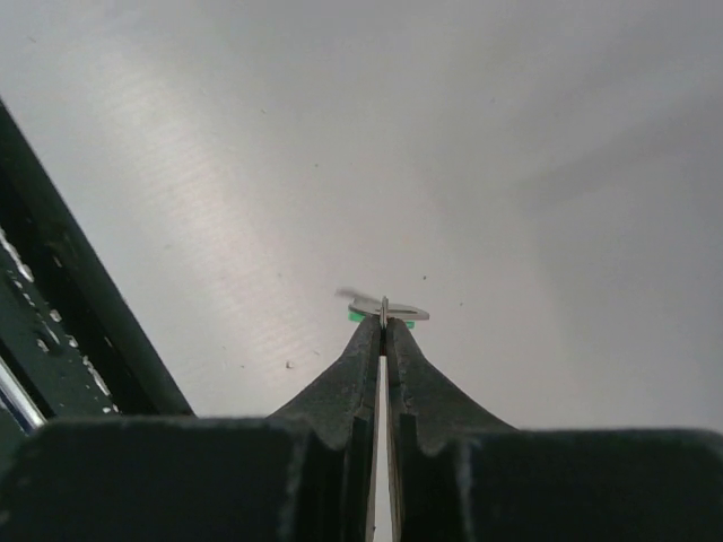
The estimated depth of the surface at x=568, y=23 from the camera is 0.23 meters.
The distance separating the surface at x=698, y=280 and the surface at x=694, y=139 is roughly 0.08 meters.
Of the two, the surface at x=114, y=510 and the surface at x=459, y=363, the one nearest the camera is the surface at x=114, y=510.
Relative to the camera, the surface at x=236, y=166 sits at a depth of 0.26 meters.
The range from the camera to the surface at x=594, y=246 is 0.26 meters.
